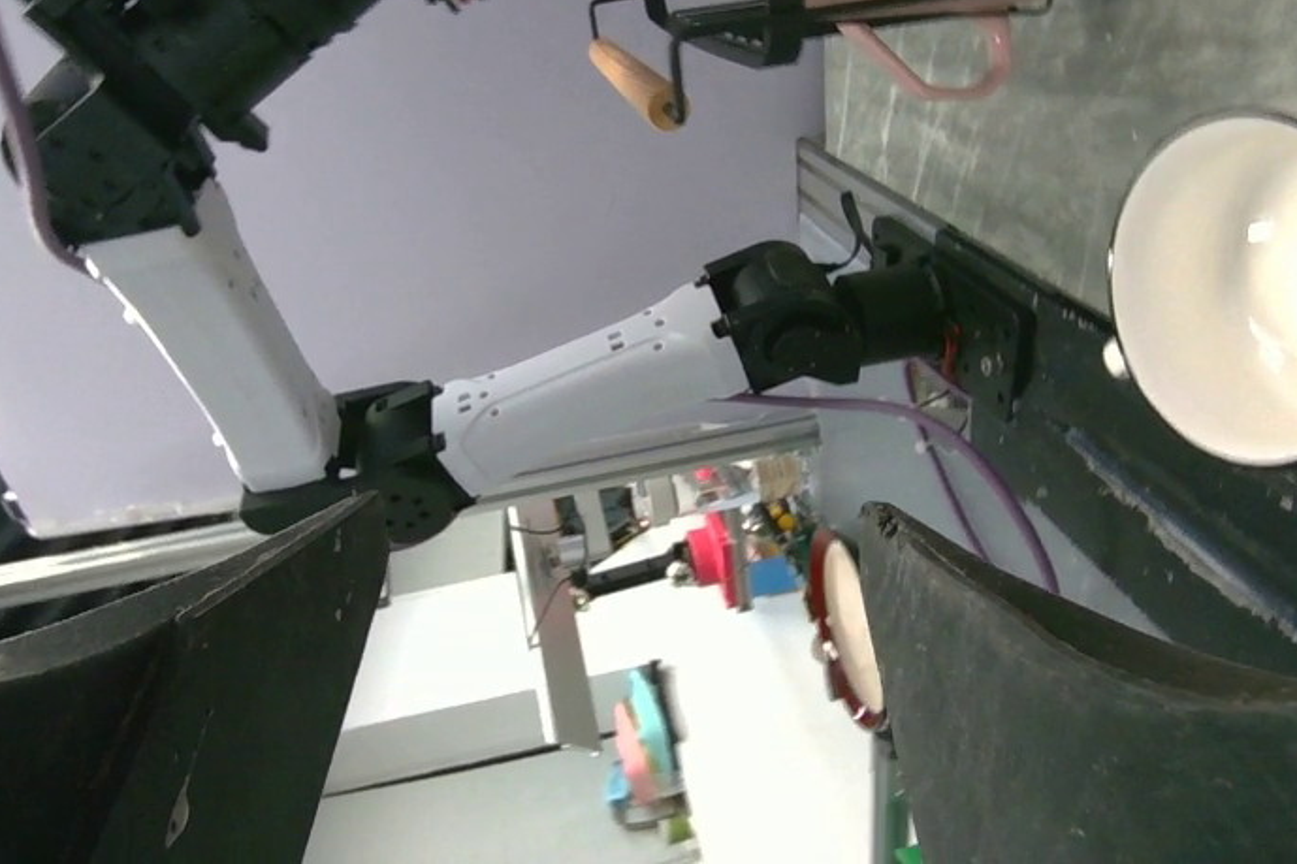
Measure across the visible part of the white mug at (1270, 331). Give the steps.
Physical size ≈ 10.1 cm
Edge pixels: (1270, 104), (1270, 465)
Size in the image = 465 - 104 = 361 px
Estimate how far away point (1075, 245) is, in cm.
39.2
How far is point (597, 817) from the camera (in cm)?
310.4
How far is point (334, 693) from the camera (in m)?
0.12
